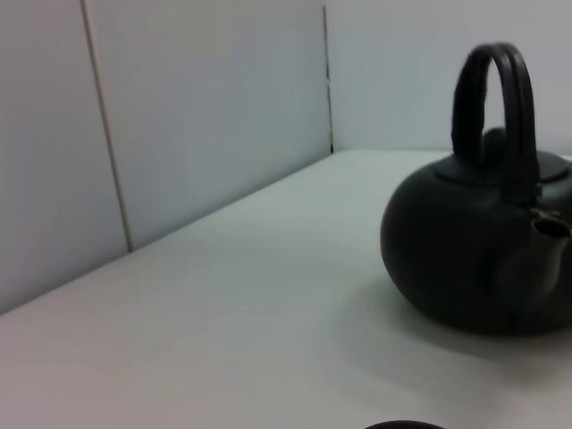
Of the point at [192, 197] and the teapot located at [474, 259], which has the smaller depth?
teapot located at [474, 259]
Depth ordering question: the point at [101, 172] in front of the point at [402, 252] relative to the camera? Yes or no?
no
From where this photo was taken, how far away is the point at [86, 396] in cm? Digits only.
29.3
